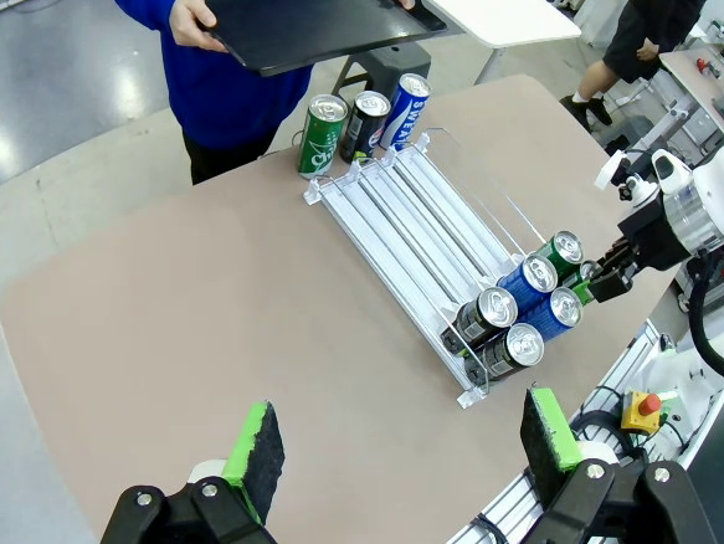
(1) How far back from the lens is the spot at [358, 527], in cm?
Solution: ~47.7 cm
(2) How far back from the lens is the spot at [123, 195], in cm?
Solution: ~153.1 cm
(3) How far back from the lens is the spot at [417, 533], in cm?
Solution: ~48.9 cm
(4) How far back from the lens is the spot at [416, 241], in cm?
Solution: ~66.6 cm
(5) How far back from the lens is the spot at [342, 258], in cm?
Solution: ~62.6 cm
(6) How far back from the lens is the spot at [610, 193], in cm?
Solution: ~87.3 cm
